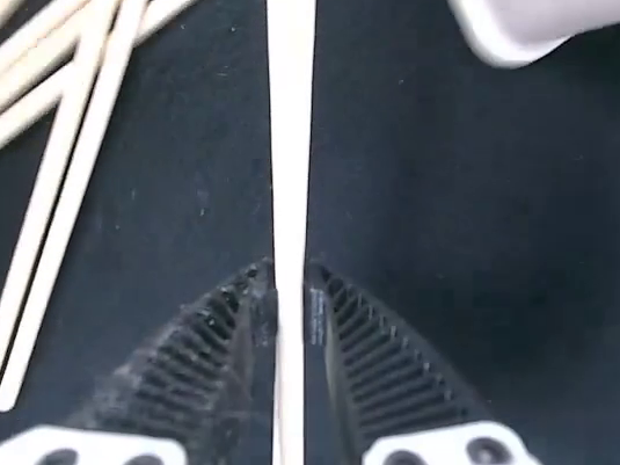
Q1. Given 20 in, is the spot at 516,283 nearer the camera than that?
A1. Yes.

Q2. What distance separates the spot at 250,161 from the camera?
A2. 6.8 in.

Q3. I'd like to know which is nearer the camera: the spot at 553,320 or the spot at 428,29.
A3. The spot at 428,29.

